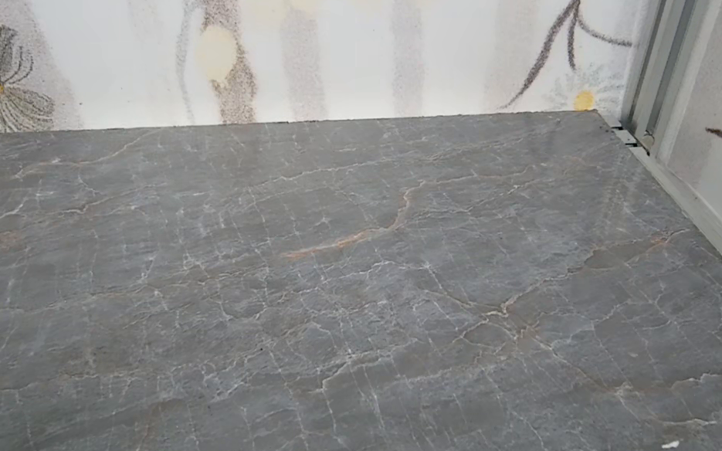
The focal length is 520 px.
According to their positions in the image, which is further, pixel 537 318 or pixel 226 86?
pixel 226 86

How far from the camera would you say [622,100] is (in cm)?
48.8

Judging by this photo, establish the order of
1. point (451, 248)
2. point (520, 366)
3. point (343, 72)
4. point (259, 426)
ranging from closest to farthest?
point (259, 426) → point (520, 366) → point (451, 248) → point (343, 72)

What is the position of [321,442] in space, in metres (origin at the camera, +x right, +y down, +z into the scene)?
(-0.017, 0.089, 0.231)

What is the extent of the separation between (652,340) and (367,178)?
21.2 cm

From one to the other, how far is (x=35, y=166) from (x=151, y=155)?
0.293 ft

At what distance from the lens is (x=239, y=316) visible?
0.949 feet

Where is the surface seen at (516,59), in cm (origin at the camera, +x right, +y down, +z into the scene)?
(14.1, -14.0, 47.0)

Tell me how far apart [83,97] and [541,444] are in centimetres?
45.9

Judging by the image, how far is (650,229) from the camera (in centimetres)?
33.9

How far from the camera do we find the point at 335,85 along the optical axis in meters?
0.479

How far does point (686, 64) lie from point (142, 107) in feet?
1.550

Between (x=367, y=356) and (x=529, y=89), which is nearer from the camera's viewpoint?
(x=367, y=356)

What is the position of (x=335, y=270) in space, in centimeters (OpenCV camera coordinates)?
(-1.5, 2.5, 31.6)

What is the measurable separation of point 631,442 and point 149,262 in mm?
275

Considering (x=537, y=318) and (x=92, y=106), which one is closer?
(x=537, y=318)

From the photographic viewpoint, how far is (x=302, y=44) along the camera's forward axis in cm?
45.9

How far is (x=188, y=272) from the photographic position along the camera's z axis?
0.317 m

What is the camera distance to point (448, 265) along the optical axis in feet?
1.042

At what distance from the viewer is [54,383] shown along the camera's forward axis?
0.842 ft

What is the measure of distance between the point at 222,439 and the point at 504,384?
133mm

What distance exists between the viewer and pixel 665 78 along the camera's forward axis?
443 mm

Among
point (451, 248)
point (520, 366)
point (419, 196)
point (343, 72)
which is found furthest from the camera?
point (343, 72)
